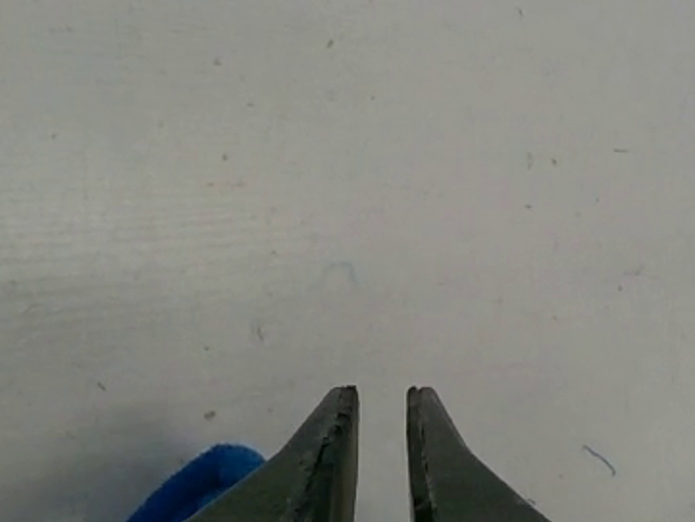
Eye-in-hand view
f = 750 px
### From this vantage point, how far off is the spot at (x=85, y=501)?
Depth: 21.2 centimetres.

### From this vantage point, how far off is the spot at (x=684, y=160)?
Depth: 37.4 centimetres.

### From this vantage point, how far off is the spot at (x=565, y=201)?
Depth: 32.3 centimetres.

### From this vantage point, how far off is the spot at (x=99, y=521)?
Depth: 21.3 centimetres.

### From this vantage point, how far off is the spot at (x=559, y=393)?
Depth: 31.0 centimetres.

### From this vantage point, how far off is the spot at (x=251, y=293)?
Depth: 24.3 centimetres.

